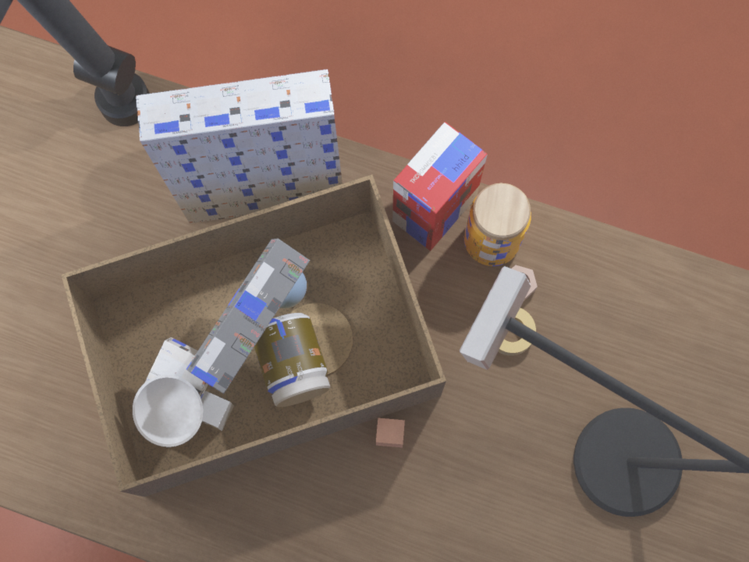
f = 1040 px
Say the depth of the box at [247, 314]. Reply in plain English. -> Somewhere near 1.18 m.
If you measured straight from the cube at [215, 410] to the surface at [378, 355] with a ruler, what would you get? Reply in plain English. -> That's roughly 0.21 m.
Quick one: depth of the surface at [68, 91]? Reply in plain English. -> I'd estimate 1.39 m.
How much distance separates the camera from the cube at [215, 410]? Reply in plain English. -> Estimated at 1.25 m.
Tell me the distance from the camera to the surface at [57, 123]. Reply in plain English. -> About 1.38 m from the camera.
What's the camera depth reading for the surface at [378, 355]? Reply in plain English. -> That's 1.30 m.
Compared with the surface at [654, 130], is the jar at [292, 360] closer to the camera? Reply YES or NO. -> YES
